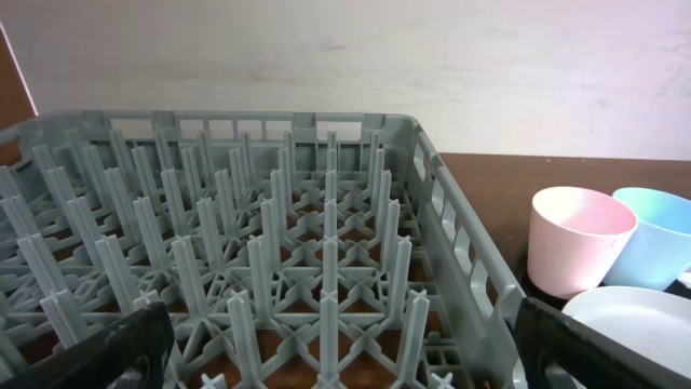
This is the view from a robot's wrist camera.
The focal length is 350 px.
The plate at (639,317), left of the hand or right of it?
I'm going with right.
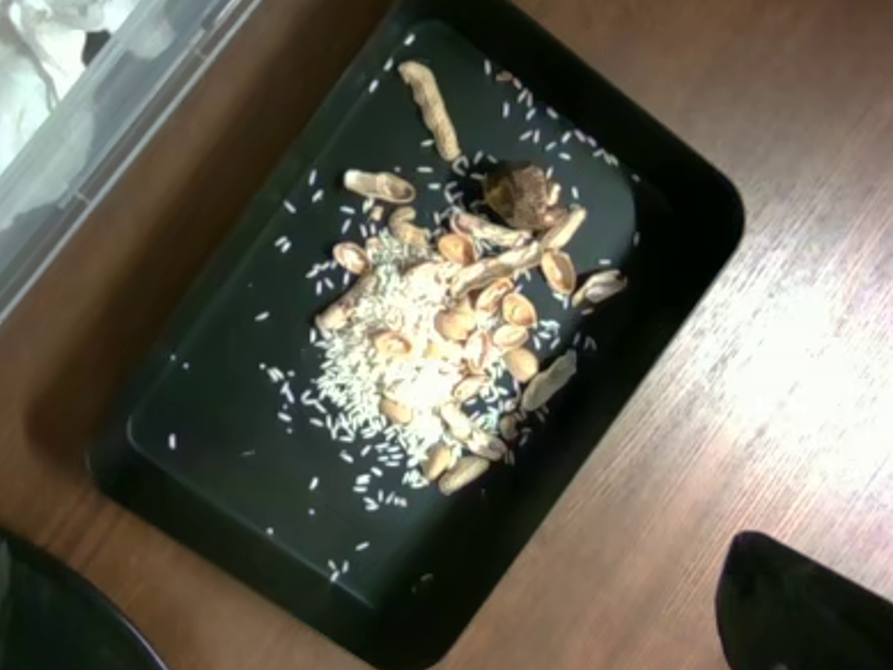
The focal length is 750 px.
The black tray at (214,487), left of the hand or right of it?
I'm going with left.
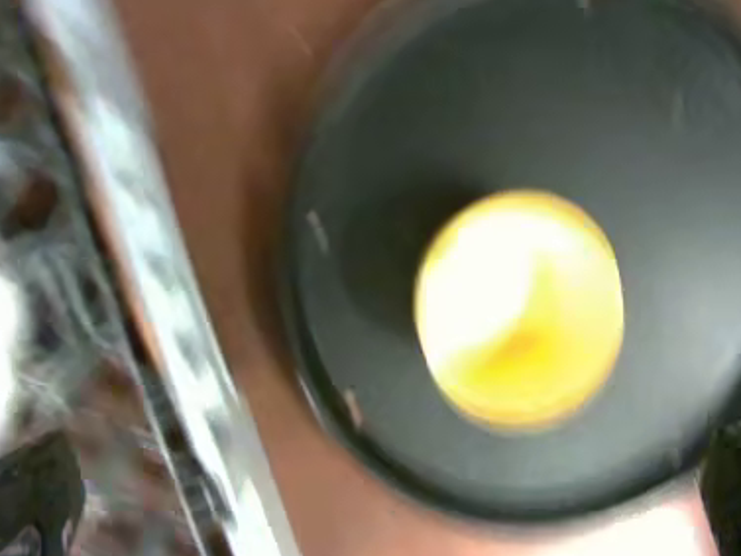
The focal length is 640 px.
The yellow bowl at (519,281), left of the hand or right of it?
I'm going with right.
